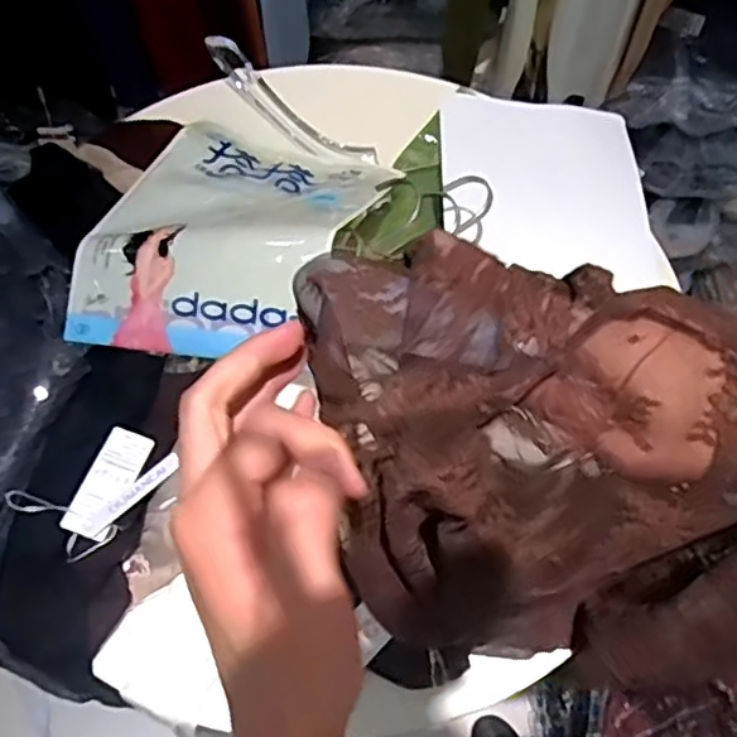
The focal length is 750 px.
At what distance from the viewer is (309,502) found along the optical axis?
8.53 inches

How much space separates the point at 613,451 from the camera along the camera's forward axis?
30.5 cm

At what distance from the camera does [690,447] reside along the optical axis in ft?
0.957

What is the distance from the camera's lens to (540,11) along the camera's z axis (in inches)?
39.23

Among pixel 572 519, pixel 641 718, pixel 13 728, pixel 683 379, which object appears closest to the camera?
pixel 683 379

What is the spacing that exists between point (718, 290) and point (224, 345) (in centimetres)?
132.5

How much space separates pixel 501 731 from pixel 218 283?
1.042 metres

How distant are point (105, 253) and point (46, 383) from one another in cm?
13.2

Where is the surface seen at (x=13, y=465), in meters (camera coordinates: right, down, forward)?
(-0.293, 0.080, 0.620)

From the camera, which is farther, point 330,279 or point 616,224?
point 616,224

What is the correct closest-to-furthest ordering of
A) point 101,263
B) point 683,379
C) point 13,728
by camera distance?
point 683,379 → point 101,263 → point 13,728

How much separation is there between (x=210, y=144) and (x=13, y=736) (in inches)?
76.81

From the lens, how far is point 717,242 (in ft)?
4.797

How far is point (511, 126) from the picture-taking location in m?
0.781

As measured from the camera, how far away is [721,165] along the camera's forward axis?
126.0 cm

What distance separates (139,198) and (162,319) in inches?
5.35

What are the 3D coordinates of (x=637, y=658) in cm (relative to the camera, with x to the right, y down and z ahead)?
(17.3, 18.6, 48.3)

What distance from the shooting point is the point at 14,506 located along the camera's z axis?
598 mm

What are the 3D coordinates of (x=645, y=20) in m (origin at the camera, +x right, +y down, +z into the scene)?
(0.371, -0.465, 1.007)

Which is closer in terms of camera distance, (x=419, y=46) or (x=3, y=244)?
(x=3, y=244)

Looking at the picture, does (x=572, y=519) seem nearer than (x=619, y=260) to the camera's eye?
Yes

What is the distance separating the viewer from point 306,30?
3.406ft

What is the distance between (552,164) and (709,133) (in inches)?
23.07
